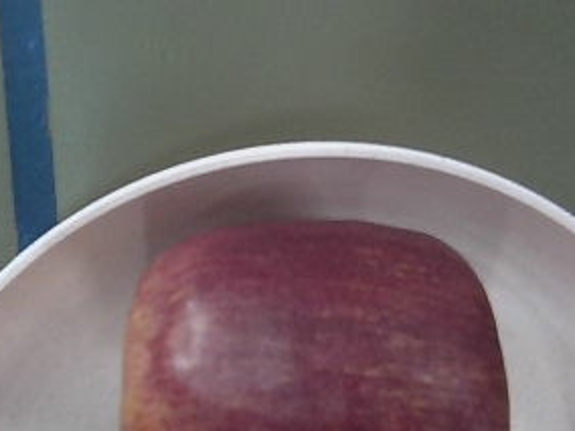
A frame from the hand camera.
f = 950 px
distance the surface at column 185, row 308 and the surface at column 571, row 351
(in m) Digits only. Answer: 0.11
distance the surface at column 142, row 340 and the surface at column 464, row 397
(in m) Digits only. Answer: 0.06
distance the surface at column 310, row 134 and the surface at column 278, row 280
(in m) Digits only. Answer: 0.07
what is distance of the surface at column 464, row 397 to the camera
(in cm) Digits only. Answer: 16
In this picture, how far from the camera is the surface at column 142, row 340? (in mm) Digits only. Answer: 165
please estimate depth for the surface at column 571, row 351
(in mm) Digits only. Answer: 227
